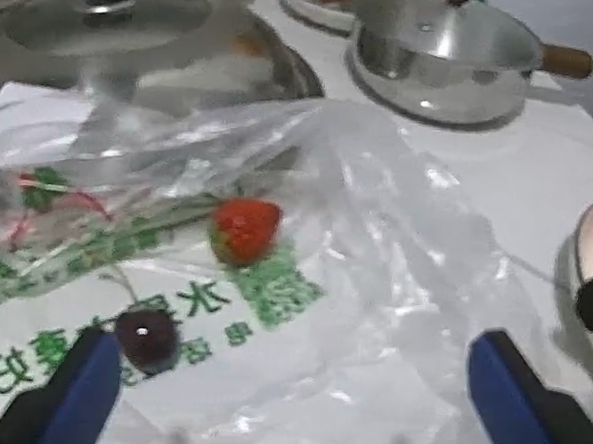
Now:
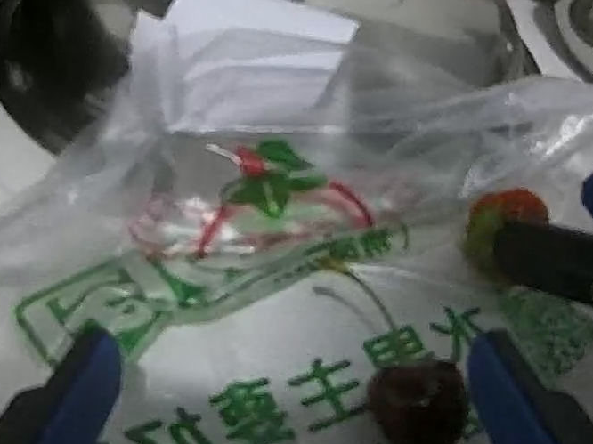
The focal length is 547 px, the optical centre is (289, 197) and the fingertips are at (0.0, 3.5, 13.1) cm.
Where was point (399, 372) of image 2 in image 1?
[131, 315]
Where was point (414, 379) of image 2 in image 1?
[140, 319]
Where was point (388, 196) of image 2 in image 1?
[124, 207]
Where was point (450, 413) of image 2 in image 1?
[166, 342]
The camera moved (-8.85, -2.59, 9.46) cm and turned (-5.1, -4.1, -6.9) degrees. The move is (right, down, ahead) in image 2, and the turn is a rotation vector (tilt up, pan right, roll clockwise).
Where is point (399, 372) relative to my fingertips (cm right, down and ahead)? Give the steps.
In image 1: (131, 315)
Lens distortion: too large to triangulate
Estimated depth ≈ 14.1 cm
Right of the camera ≈ 3.0 cm
Down from the camera ≈ 4.8 cm
From the fingertips = (right, down, depth) − fingertips = (3.0, 4.8, 14.1) − (0.0, 3.5, 13.1) = (3.0, 1.3, 1.0) cm
Would the fingertips close on that exact spot? maybe
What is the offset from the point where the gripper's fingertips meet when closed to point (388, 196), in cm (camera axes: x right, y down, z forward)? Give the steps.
In image 1: (124, 207)
Lens distortion: small
Corrected for the turn = (124, 207) rotated by (5.1, 4.1, 6.9) degrees = (168, 141)
Parallax in x = 168 − 388 = -220 px
Pixels from centre = 168 − 289 = -121 px
Depth = (focal length × move right − pixels from centre × move ahead) ÷ parallax = (547 × (-8.85) − (-121) × 9.46) ÷ (-220) = (-4840.95 − (-1144.66)) ÷ (-220) = -3696.29 ÷ (-220) = 16.8 cm
Right of the camera = (x − centre x) × depth ÷ focal length = (388 − 289) × 16.8 ÷ 547 = 3.0 cm
Down from the camera = (y − centre y) × depth ÷ focal length = (196 − 197) × 16.8 ÷ 547 = 0.0 cm
From the fingertips = (right, down, depth) − fingertips = (3.0, 0.0, 16.8) − (0.0, 3.5, 13.1) = (3.0, -3.5, 3.7) cm
Would the fingertips close on that exact spot? no
